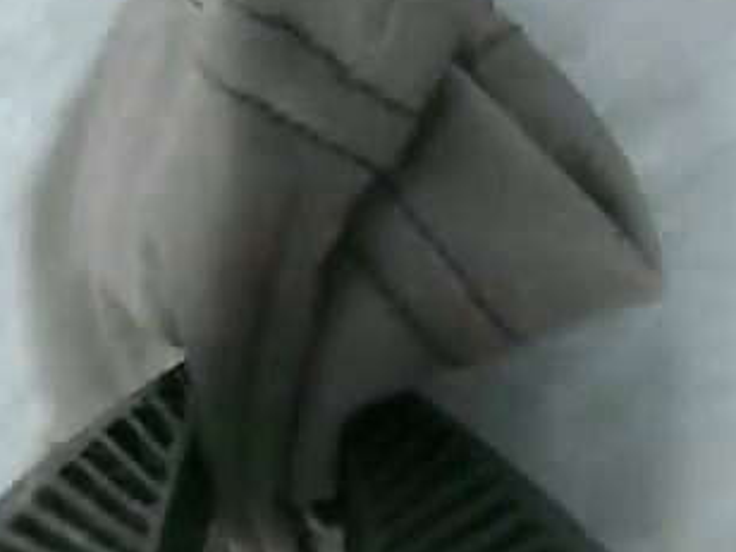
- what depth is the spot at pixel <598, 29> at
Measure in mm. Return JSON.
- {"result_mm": 183}
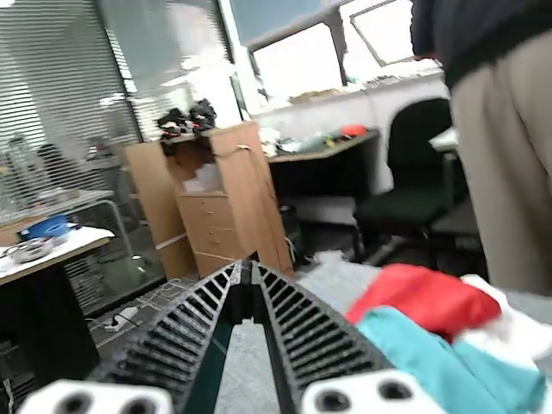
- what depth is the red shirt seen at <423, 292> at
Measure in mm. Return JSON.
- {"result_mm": 483}
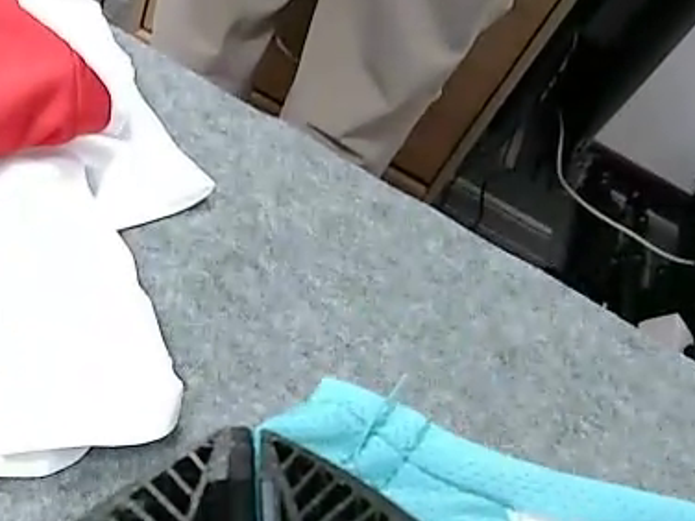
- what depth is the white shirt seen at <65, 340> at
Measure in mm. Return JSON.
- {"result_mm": 346}
